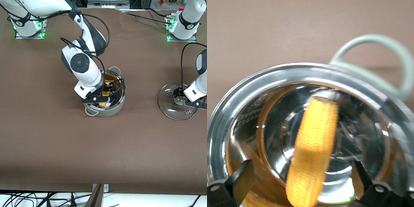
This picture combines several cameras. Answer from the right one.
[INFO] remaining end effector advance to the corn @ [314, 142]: 17 millimeters
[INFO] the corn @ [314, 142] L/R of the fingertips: Right
